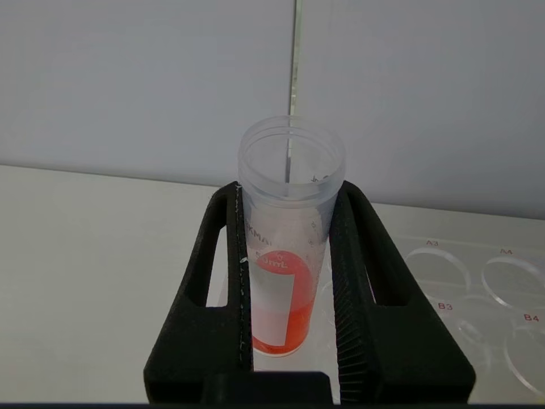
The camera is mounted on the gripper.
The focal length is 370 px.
- In this picture, how far from the camera is the point at (353,123) in m? Answer in JSON.
- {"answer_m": 0.270}
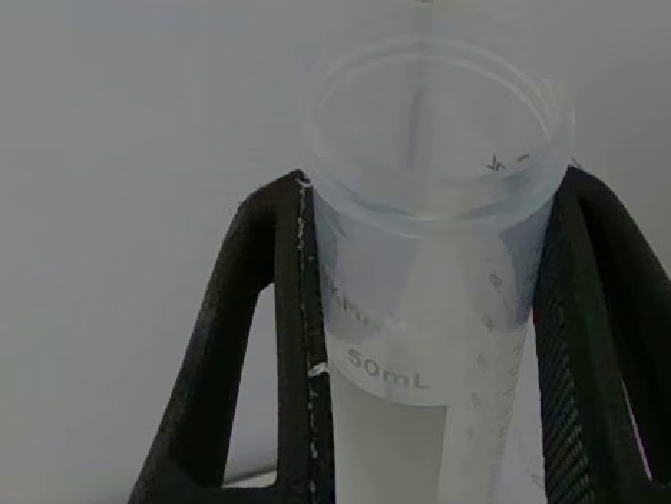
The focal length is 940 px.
- In this picture, how far from the camera is the point at (36,365) in m? Answer in JSON.
- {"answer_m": 0.405}
